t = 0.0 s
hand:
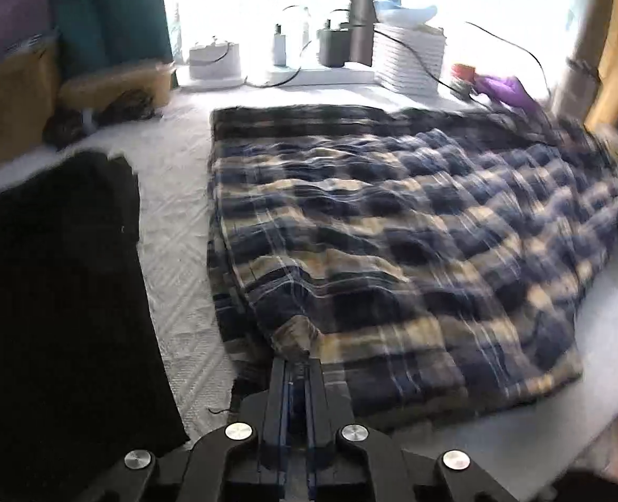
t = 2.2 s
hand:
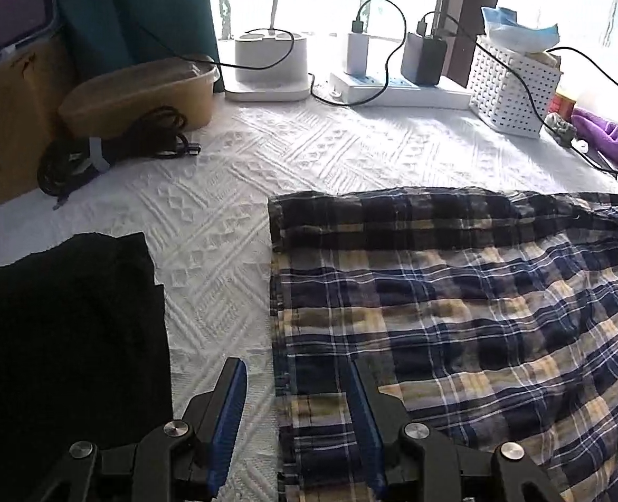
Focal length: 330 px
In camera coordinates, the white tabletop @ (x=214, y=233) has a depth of 8.0 in.
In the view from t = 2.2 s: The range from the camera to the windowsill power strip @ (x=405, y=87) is 13.7 in.
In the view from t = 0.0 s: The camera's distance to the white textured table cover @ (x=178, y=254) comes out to 7.2 in.
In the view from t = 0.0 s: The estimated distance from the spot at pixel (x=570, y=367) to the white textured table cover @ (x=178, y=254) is 9.2 in.
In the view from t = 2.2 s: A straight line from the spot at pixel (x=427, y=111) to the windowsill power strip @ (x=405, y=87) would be 1.6 in long.
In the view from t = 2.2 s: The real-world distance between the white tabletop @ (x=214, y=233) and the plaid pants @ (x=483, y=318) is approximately 6.8 in.
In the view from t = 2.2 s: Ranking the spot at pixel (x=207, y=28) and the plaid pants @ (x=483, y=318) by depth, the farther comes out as the spot at pixel (x=207, y=28).
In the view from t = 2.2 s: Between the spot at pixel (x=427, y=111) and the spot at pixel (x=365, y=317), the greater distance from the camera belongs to the spot at pixel (x=427, y=111).
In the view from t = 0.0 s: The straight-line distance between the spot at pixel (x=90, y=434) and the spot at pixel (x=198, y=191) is 7.1 in.
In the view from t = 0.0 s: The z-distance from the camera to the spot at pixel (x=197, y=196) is 8.9 in.
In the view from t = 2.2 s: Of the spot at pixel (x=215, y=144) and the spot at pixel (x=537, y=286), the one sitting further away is the spot at pixel (x=215, y=144).
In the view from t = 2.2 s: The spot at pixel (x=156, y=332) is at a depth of 5.8 in.
